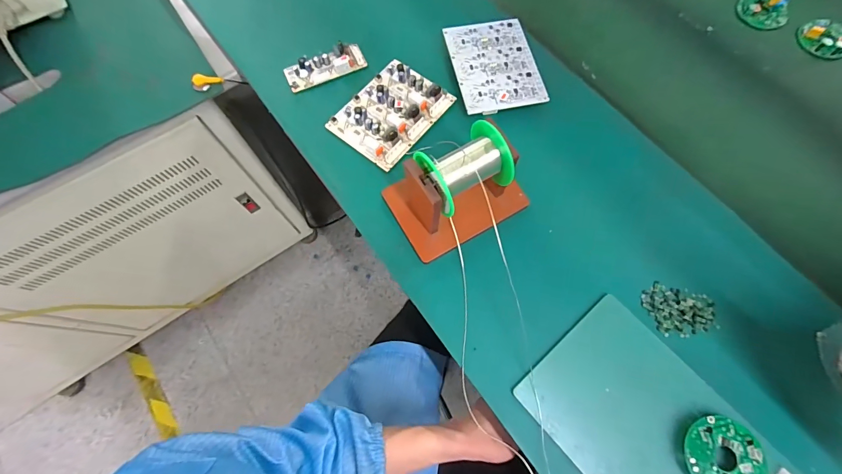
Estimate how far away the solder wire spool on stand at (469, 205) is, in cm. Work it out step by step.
Edge pixels: (397, 223), (517, 154)
Actual size ≈ 14.3 cm
Size in the image = √((517 − 397)² + (223 − 154)²) = 138 px
Focal length ≈ 360 px
Depth = focal length × actual size / size in the image = 360 × 14.3 / 138 = 37.3 cm
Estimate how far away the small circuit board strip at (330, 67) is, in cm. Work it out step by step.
Edge pixels: (286, 79), (361, 50)
Actual size ≈ 10.7 cm
Size in the image = √((361 − 286)² + (79 − 50)²) = 80 px
Depth = focal length × actual size / size in the image = 360 × 10.7 / 80 = 48.1 cm
